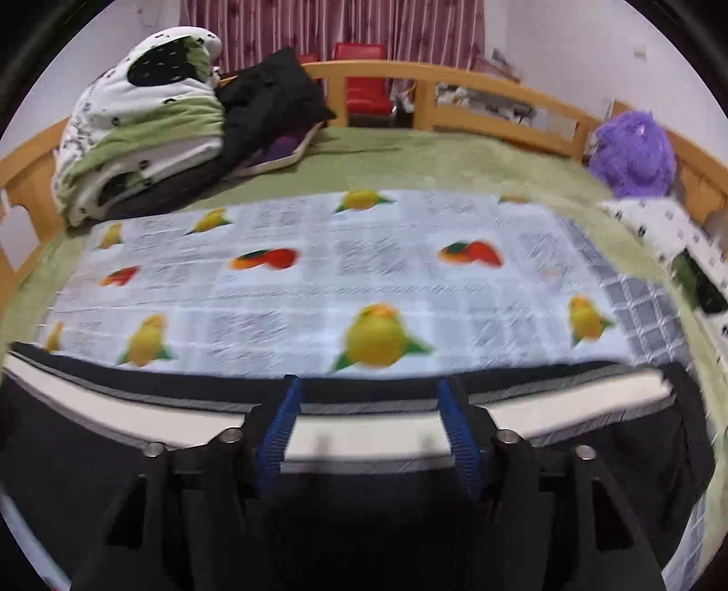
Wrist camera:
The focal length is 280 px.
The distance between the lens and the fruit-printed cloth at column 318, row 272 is two hundred ninety-two millimetres.
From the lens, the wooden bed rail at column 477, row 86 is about six hundred twenty-eight millimetres away.
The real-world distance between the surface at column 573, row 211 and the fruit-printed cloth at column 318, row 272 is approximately five hundred eighty-six millimetres.
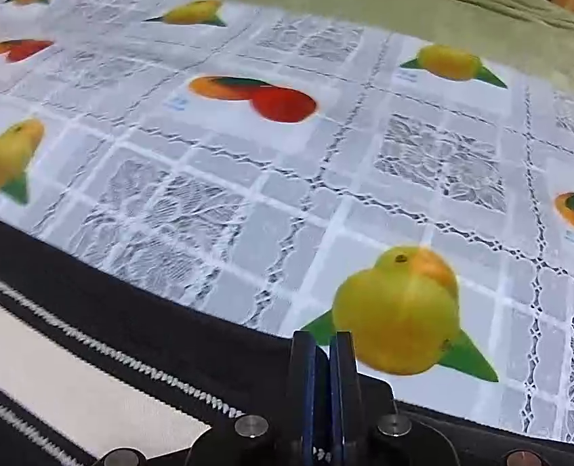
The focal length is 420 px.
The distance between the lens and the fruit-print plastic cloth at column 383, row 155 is two hundred thirty millimetres.
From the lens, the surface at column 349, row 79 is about two hundred eighty-three millimetres away.
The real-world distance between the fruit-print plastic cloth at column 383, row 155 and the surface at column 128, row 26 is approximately two hundred seventy-two millimetres.
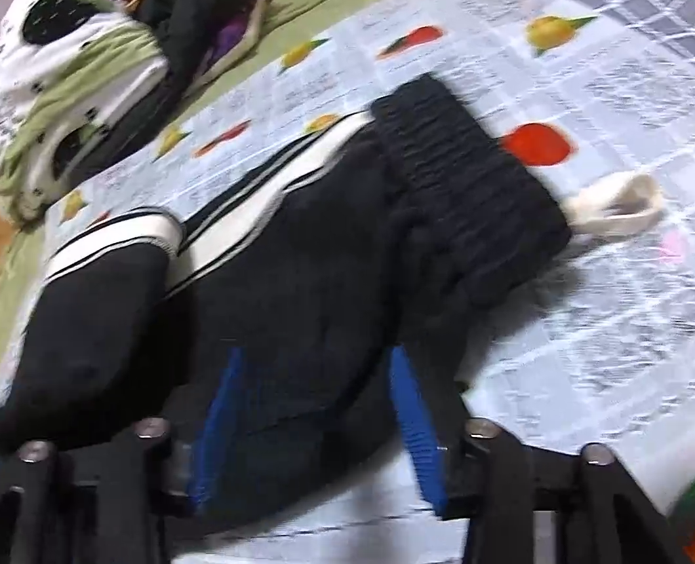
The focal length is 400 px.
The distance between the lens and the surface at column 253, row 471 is one hundred sixty-three millimetres.
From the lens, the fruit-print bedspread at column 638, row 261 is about one hundred sixty millimetres away.
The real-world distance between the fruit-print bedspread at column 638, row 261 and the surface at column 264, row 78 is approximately five hundred eighteen millimetres.
